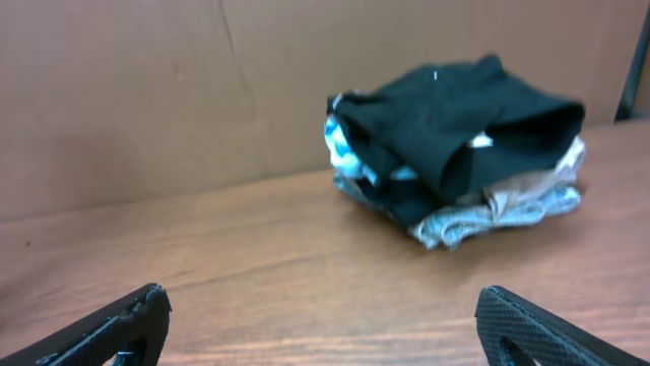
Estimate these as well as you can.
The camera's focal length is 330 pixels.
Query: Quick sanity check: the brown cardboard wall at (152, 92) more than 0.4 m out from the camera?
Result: yes
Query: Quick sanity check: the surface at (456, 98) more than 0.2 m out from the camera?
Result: yes
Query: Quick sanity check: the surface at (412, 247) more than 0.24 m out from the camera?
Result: yes
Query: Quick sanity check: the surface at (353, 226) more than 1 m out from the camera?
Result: no
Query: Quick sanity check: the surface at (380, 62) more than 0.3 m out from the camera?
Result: yes
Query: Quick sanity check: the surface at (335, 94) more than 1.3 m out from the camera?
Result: no
